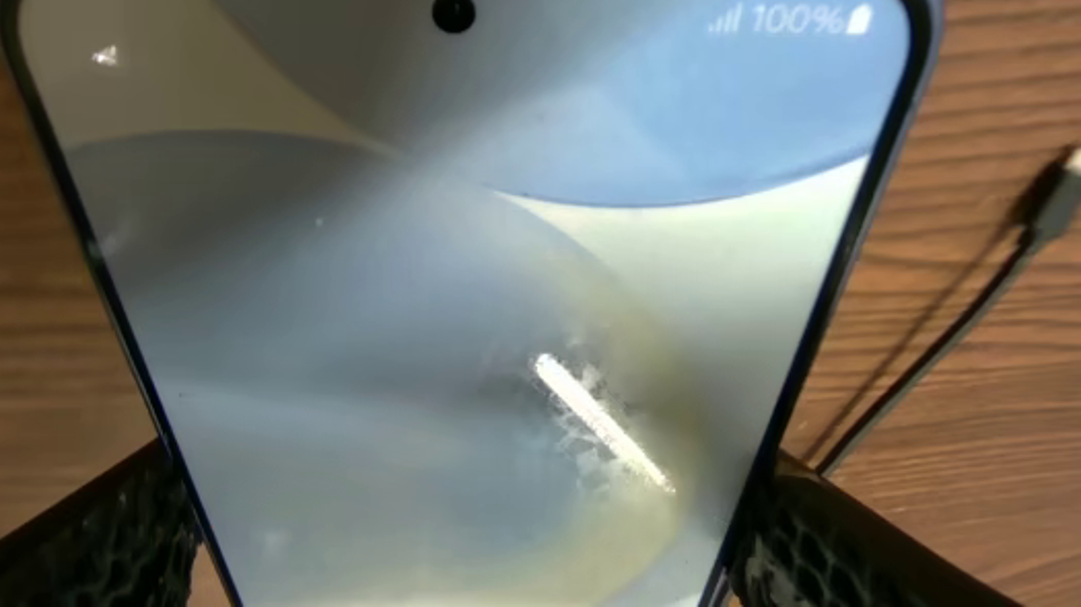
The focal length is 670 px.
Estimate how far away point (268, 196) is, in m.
0.062
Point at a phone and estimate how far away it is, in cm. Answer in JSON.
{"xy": [470, 171], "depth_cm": 5.8}
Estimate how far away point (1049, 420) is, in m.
0.254
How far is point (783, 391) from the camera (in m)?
0.073
